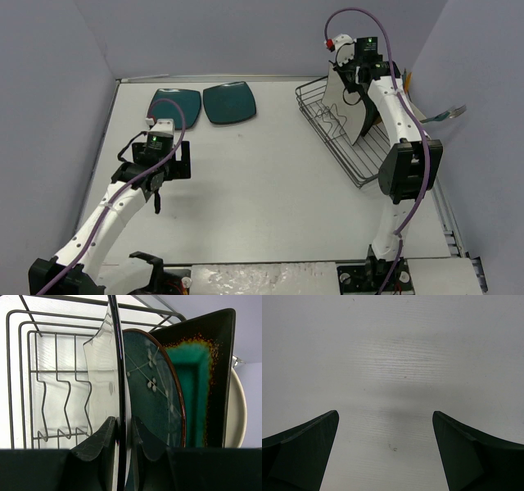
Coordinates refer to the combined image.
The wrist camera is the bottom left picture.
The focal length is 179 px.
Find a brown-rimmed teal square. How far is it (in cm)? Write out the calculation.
Location: (201, 371)
Opposite edges: (191, 319), (225, 427)
Span in pixels = √((225 - 191)² + (427 - 319)²) = 113 px
True span ≈ 10.8 cm
Depth = focal length · true span / span in pixels = 179 · 10.8 / 113 = 17.1 cm
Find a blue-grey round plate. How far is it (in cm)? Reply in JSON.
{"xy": [154, 389], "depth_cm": 19.5}
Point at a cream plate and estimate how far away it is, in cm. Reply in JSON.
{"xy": [237, 408], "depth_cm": 19.5}
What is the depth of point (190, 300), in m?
0.344
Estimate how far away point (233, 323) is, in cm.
14.3
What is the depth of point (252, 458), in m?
0.032
